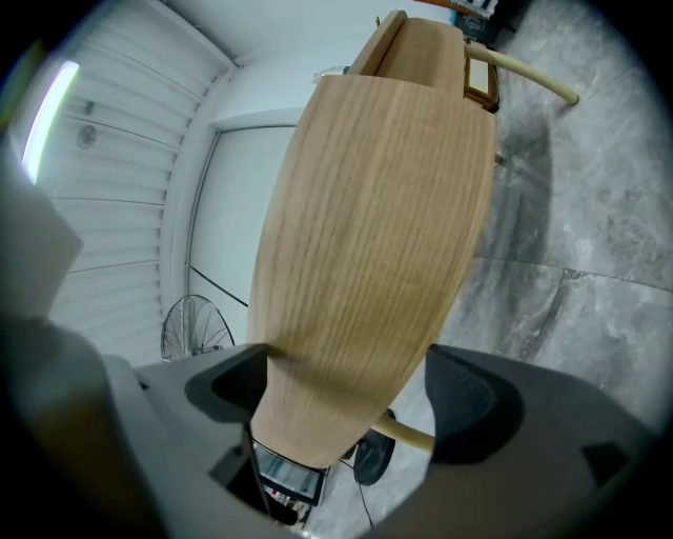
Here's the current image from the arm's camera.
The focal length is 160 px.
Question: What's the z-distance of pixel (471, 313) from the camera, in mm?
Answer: Depth: 418 millimeters.

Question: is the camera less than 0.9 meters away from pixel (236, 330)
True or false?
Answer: false

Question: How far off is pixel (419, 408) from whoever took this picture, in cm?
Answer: About 44.3 centimeters.

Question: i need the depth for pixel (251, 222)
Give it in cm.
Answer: About 130.1 centimeters.

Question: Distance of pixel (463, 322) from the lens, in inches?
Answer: Close to 17.1 inches.

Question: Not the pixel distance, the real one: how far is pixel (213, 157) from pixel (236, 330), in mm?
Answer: My estimate is 2078 millimeters.

